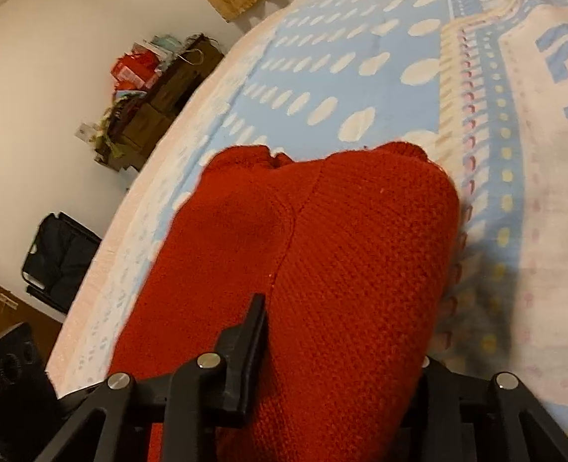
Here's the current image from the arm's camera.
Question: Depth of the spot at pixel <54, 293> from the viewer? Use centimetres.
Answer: 163.7cm.

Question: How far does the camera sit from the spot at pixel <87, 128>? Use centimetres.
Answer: 177.0cm.

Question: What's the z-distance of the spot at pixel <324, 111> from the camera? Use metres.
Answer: 0.229m.

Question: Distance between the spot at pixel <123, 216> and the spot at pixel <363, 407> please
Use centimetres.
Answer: 73.1cm.

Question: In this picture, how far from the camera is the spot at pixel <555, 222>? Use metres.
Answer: 0.077m.

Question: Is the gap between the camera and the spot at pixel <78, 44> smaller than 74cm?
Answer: No.

